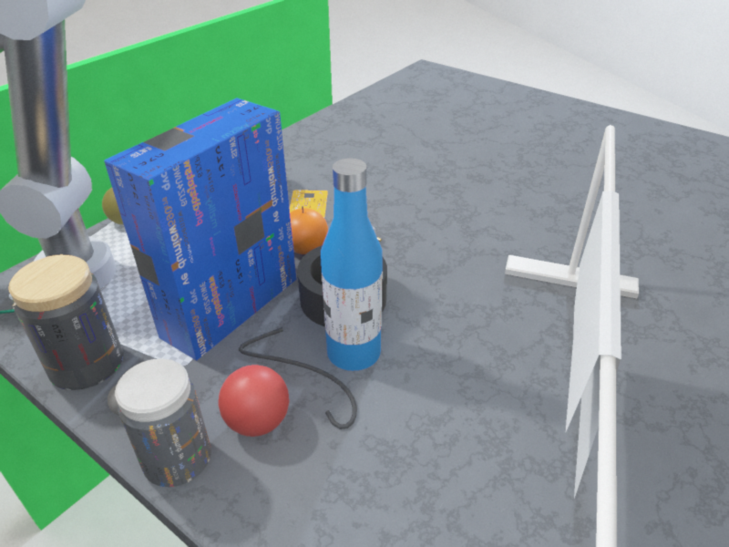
Tell me which of the spot at (251, 236) and the ball @ (253, 400) is more distant from the lens.
=> The spot at (251, 236) is more distant.
Where along the depth axis is the jar @ (66, 321), counting from the camera in m?
=> Roughly 0.569 metres from the viewpoint.
camera to the box @ (208, 221) distance pls
Give it in m.
=> Roughly 0.596 metres.
Estimate how far from the lens the spot at (50, 285) is. Give it in m.
=> I'd say 0.566 metres.
Tell me which of the spot at (652, 133) and the spot at (54, 348) is more distant from the lens.
=> The spot at (652, 133), by depth.
Depth to the spot at (66, 302), please. Give it in m.
=> Estimated at 0.562 metres.
If I'm looking through this camera, how far away is the spot at (591, 123) in m?
=> 1.119 metres or so.
How far away from the viewer does the spot at (245, 393) sit in m?
=> That's 0.545 metres.
